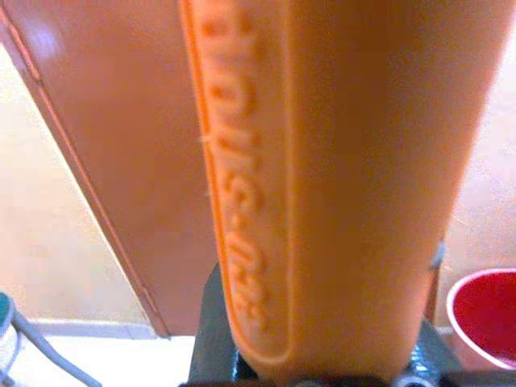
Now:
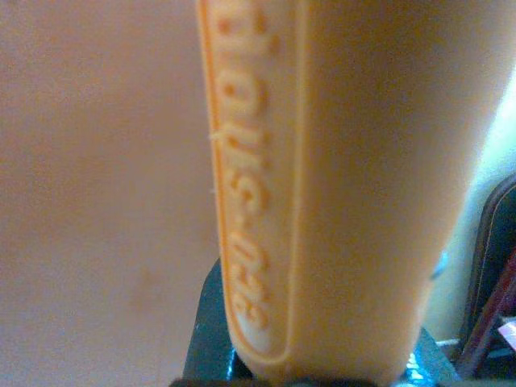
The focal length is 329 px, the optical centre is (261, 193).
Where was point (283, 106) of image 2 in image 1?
moved
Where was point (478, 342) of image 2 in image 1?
out of view
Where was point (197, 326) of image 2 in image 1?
on the gripper
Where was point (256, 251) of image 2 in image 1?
moved
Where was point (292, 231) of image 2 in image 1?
moved
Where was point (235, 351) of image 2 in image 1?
moved
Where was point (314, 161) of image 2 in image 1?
moved
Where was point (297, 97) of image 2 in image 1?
moved
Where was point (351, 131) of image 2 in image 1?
moved
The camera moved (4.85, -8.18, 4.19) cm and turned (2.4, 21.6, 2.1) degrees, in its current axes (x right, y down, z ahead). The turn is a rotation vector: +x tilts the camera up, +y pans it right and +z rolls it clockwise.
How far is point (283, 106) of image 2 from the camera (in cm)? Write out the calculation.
Match in image 1: it moved, so can't triangulate
Depth by eye ~ 4.7 cm
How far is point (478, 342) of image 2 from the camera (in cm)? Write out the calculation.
Match in image 1: out of view, so can't triangulate
Depth by eye ~ 75.1 cm
